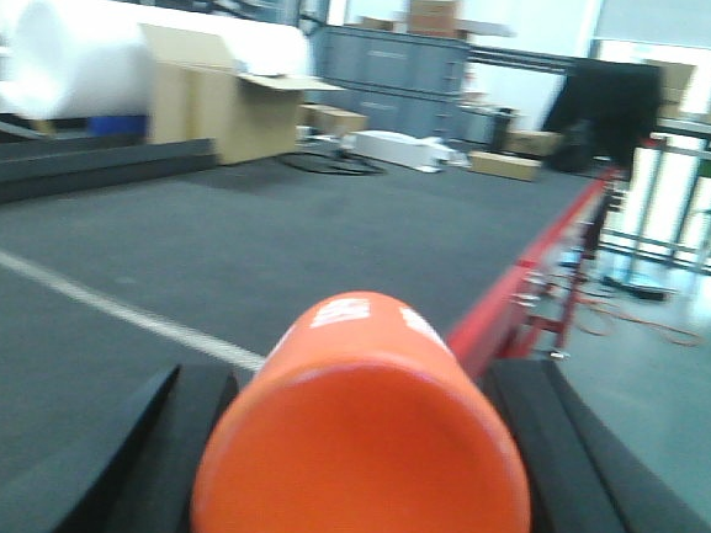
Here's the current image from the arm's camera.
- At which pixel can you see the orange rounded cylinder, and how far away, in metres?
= (364,415), 0.09 metres
